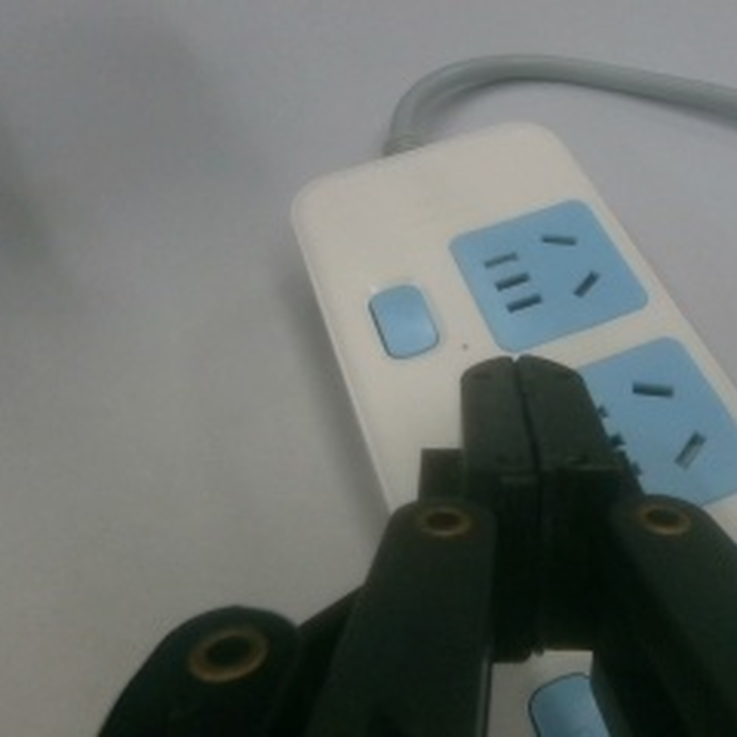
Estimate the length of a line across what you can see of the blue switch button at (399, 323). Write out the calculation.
True size ≈ 1.1 cm
Opposite edges: (378, 331), (427, 313)
Size in pixels = √((427 − 378)² + (331 − 313)²) = 52 px
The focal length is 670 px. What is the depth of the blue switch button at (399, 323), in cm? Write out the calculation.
Depth = focal length × true size ÷ size in pixels = 670 × 1.1 ÷ 52 = 14.2 cm
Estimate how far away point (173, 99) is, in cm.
22.6
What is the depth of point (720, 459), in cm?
12.1
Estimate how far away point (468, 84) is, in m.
0.223
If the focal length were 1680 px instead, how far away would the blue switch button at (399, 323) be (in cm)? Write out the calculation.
Depth = focal length × true size ÷ size in pixels = 1680 × 1.1 ÷ 52 = 35.5 cm
